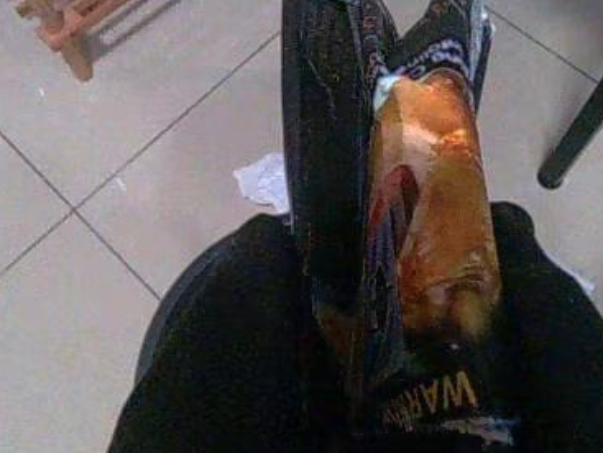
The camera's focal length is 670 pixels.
From the surface at (362, 174), how far is the surface at (345, 120) in cm?
Answer: The real-world distance between the surface at (362, 174) and the surface at (345, 120) is approximately 0.9 centimeters.
Which one's nearer, the surface at (400, 329) or the surface at (345, 120)?
Answer: Out of the surface at (400, 329) and the surface at (345, 120), closest to the camera is the surface at (400, 329).
Could you estimate how far the surface at (533, 178) is from the camera in cm?
Answer: Relative to the camera, the surface at (533, 178) sits at a depth of 75.5 centimeters.
By how much does the camera's distance to the surface at (151, 178) exceed its distance to the surface at (362, 174) in cm?
Answer: With the surface at (362, 174) set to zero depth, the surface at (151, 178) sits at 70.0 centimeters.
